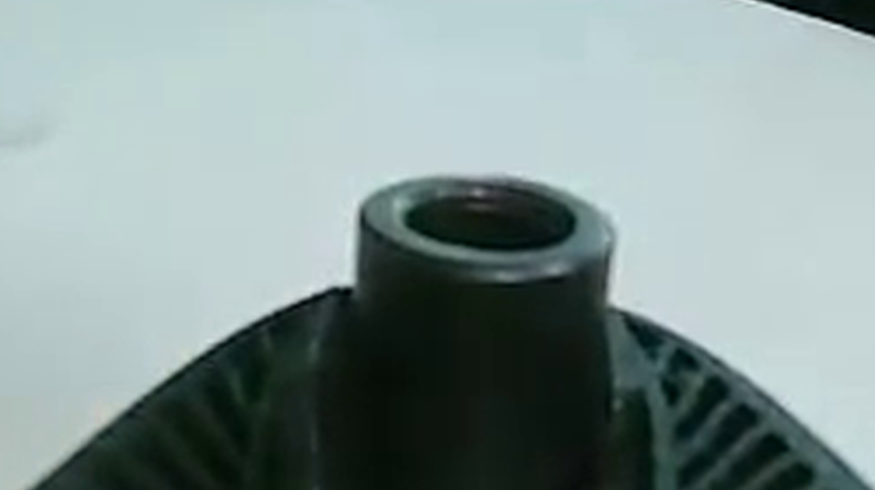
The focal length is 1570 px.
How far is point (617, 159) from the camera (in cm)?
47.2
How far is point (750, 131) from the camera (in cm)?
49.4
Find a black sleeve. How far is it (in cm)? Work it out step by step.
Location: (470, 414)
Endpoints: (318, 434), (612, 444)
Apparent size = √((612 − 318)² + (444 − 434)²) = 294 px
True size ≈ 2.5 cm
Depth = focal length × true size / apparent size = 1570 × 2.5 / 294 = 13.4 cm
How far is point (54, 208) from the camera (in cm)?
43.5
